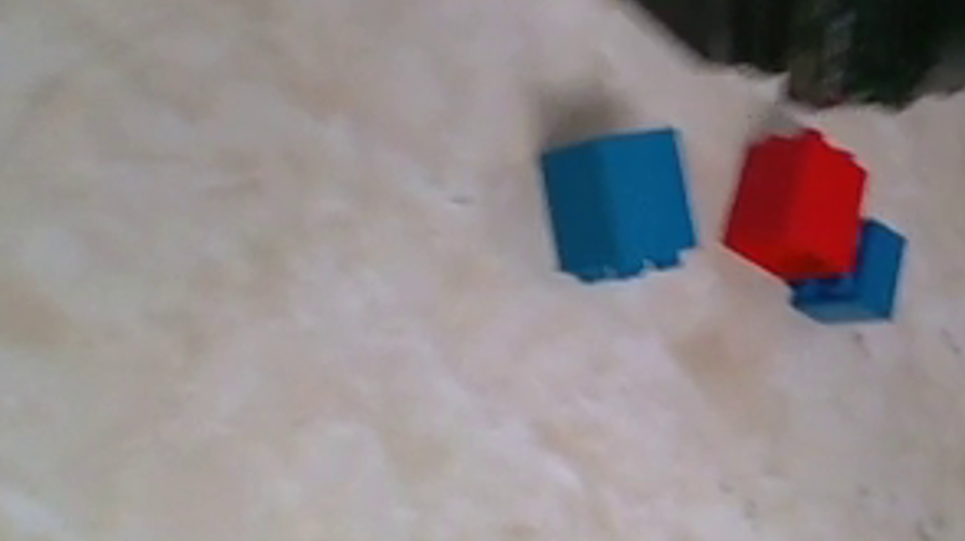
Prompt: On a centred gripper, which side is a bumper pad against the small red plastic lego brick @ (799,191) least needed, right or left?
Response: left

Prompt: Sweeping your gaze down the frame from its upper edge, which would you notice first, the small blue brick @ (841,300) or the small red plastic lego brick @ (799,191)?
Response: the small red plastic lego brick

